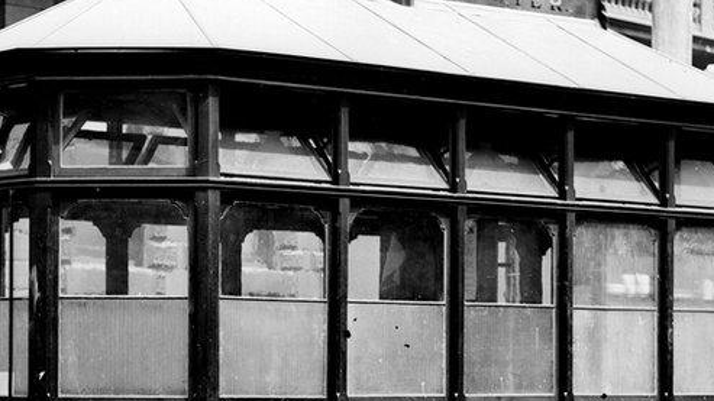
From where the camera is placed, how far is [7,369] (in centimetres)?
1150

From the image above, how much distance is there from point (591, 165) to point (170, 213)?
3.13 metres

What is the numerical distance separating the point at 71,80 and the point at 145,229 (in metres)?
0.91

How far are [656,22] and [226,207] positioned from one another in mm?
6384

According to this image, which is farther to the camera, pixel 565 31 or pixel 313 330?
pixel 565 31

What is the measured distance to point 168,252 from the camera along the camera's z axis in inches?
448

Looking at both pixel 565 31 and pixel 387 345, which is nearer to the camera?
pixel 387 345

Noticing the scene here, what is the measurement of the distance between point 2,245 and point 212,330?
4.56 feet

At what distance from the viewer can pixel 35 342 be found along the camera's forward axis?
36.7 feet

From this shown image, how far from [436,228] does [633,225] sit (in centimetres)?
163

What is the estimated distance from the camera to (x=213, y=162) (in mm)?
11257

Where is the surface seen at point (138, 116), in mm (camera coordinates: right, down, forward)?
(-1206, -463, 11358)

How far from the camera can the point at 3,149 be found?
11749mm

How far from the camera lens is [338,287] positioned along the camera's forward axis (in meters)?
11.8

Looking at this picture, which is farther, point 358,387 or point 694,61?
point 694,61

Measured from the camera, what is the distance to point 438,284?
12348 mm

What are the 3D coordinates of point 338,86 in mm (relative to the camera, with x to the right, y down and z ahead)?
(-108, -651, 11756)

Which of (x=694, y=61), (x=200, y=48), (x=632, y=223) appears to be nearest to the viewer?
(x=200, y=48)

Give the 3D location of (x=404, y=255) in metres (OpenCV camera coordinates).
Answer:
(0.28, 0.33, 12.19)

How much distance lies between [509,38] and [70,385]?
13.3 ft

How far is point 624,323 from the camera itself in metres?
13.3

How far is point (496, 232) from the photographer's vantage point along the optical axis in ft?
41.5

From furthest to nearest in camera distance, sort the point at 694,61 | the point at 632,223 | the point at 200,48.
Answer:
the point at 694,61
the point at 632,223
the point at 200,48
